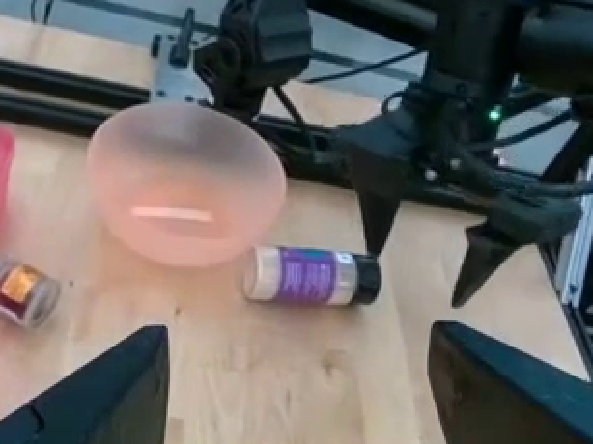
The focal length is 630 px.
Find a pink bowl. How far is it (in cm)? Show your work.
Pixel: (184, 180)
Edge pixels: (112, 116), (251, 246)
Apparent span = √((251 − 112)² + (246 − 116)²) = 190 px
Real span ≈ 17.2 cm
Depth = focal length × real span ÷ apparent span = 630 × 17.2 ÷ 190 = 57.0 cm
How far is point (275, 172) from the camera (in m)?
0.564
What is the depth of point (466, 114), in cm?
38.3
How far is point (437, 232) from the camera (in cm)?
65.8
